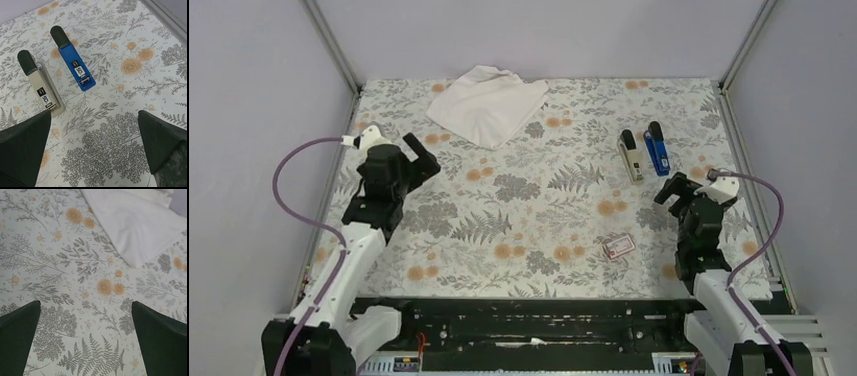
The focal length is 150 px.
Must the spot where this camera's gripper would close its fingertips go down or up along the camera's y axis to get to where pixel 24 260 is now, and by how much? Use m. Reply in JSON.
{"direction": "up", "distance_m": 0.063}

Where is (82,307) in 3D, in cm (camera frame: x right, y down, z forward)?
(-2.4, 5.4, 32.7)

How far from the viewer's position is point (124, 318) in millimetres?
370

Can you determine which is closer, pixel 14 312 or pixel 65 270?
pixel 14 312

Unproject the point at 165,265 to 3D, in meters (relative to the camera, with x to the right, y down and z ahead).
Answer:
(0.220, -0.053, 0.466)

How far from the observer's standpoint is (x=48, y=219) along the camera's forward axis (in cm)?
32.5

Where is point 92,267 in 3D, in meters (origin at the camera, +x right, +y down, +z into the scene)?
(-0.002, -0.034, 0.354)

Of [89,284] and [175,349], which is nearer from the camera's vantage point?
[175,349]

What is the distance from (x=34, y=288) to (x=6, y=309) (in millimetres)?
61

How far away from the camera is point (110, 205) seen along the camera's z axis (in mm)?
397

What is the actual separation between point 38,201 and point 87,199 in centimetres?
12.0

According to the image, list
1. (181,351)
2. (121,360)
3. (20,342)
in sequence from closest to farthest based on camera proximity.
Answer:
1. (181,351)
2. (20,342)
3. (121,360)

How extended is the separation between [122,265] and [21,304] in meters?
0.252

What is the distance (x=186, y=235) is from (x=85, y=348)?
511mm

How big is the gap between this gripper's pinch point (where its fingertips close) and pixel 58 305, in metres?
0.171

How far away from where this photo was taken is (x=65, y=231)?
13.31 inches

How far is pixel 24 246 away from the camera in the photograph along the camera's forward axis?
0.294 meters

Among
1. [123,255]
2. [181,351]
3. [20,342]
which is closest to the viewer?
[181,351]

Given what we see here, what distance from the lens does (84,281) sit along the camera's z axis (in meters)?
0.339

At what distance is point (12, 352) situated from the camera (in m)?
0.094

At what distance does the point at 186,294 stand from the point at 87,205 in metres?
0.404

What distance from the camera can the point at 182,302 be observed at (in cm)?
47.4

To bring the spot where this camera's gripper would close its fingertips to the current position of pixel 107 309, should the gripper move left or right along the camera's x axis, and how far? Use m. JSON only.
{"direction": "right", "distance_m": 0.040}

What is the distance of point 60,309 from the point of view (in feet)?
1.003

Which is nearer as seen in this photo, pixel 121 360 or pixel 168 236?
pixel 121 360

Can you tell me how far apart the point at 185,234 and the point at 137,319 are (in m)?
0.531

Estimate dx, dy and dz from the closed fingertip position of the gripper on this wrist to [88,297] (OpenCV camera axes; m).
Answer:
(-0.002, 0.014, 0.189)
